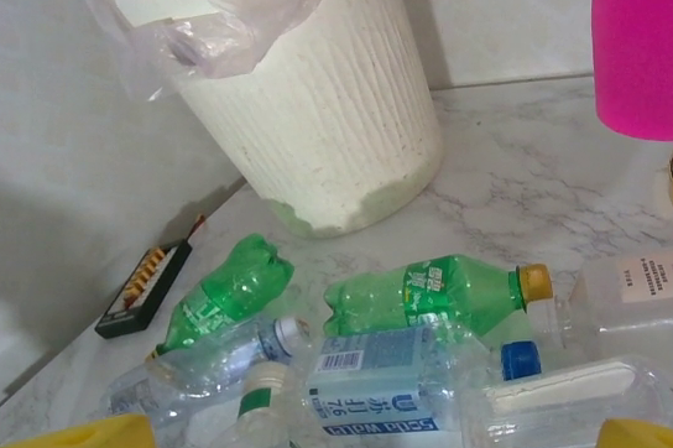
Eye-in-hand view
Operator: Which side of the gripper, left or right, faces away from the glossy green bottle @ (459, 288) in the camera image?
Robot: left
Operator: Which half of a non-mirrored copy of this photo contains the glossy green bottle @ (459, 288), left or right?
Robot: right
